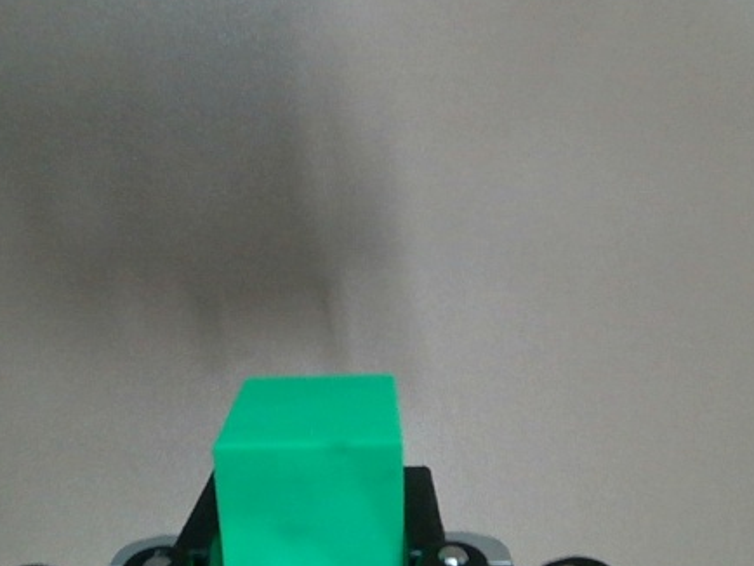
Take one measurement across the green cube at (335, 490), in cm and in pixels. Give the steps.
Real span ≈ 3.4 cm
Opposite edges: (217, 494), (403, 489)
Span in the image = √((403 - 217)² + (494 - 489)²) = 186 px
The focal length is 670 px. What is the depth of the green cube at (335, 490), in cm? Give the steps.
Depth = focal length × real span / span in the image = 670 × 3.4 / 186 = 12.2 cm
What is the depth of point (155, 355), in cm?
23.1
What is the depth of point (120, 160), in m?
0.228
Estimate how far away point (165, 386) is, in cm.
23.1
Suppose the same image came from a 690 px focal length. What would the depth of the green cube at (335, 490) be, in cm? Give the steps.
Depth = focal length × real span / span in the image = 690 × 3.4 / 186 = 12.6 cm
